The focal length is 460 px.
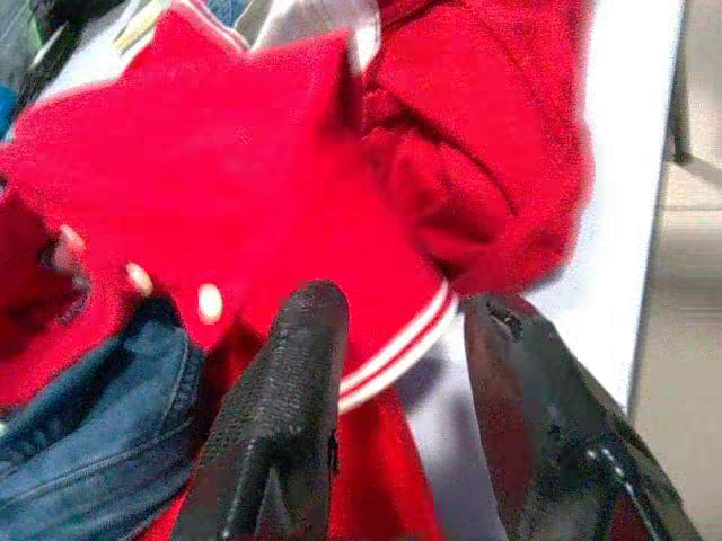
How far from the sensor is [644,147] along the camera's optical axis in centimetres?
16.8

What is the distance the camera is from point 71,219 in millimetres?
173

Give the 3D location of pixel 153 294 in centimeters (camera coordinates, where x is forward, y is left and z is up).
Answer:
(17.4, 8.0, -0.8)

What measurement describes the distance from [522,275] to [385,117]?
8.9 cm

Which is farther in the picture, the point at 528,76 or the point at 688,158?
the point at 688,158

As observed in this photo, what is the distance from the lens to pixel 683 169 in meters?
0.855

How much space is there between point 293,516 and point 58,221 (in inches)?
6.80

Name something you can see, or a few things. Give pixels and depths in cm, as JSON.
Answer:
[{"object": "red cuff", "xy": [389, 344], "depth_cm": 13.6}]

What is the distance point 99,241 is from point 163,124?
1.94 inches

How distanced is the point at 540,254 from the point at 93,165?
0.168 meters

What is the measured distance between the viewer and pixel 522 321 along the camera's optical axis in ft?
0.258

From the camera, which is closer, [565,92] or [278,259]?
[278,259]

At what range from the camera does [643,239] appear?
15.8 centimetres

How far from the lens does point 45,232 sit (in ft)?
0.642

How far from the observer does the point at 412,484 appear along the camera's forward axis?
0.473 feet

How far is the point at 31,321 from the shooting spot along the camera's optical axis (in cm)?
20.8

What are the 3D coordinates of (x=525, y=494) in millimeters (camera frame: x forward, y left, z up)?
(68, -24, -33)
